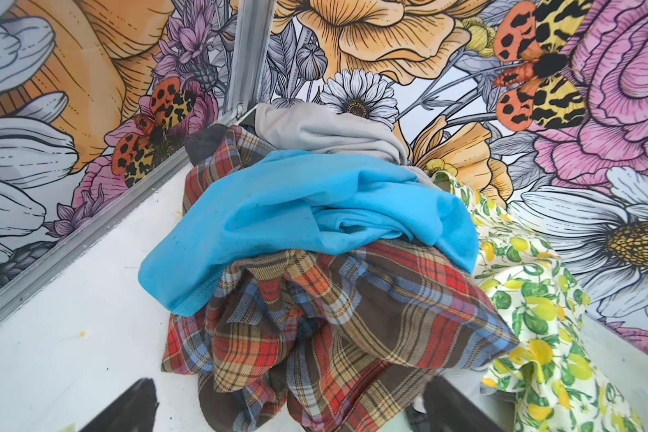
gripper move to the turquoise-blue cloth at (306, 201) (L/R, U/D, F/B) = right by 1.2 centimetres; up by 2.5 centimetres; forward by 11.5 centimetres
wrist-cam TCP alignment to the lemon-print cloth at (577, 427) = right by 29.3 centimetres; down by 20.0 centimetres
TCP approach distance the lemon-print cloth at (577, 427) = 10.6 centimetres
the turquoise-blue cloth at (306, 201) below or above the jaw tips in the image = above
